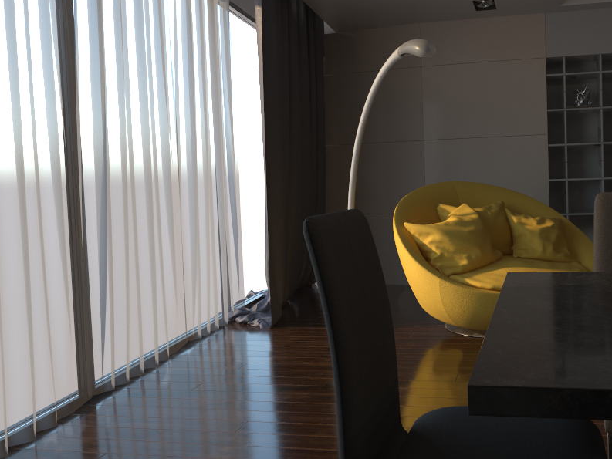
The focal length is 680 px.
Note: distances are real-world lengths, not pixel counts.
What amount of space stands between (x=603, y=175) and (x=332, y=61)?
9.32 ft

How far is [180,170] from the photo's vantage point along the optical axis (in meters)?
4.44

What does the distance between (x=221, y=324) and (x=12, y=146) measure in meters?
2.47

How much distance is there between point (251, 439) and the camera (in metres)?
2.83

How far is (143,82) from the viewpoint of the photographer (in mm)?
3938

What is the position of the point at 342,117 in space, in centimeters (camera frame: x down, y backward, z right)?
(-111, -674, 36)

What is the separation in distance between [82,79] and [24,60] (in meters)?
0.46

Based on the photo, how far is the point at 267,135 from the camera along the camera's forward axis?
16.7 ft

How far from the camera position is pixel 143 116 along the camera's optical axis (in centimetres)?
395

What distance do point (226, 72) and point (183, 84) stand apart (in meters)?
0.74

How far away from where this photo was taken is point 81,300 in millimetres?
3390

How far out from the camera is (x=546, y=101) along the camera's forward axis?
19.5ft

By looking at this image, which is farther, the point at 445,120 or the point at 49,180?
the point at 445,120

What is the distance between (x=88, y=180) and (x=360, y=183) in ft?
11.8

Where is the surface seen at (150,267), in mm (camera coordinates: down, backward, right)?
(211, -4011, -866)

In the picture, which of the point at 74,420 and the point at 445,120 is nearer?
the point at 74,420

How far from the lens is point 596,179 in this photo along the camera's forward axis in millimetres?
5833

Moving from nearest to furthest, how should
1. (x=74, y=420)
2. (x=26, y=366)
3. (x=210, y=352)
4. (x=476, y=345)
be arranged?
(x=26, y=366) → (x=74, y=420) → (x=476, y=345) → (x=210, y=352)

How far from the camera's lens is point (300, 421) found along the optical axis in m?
2.99

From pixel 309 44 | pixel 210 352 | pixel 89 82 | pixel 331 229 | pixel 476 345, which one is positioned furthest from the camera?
pixel 309 44

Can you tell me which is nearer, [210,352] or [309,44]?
[210,352]

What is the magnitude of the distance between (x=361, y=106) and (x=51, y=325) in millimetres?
4137

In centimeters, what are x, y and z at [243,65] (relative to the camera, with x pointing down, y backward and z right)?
(-139, -588, -52)
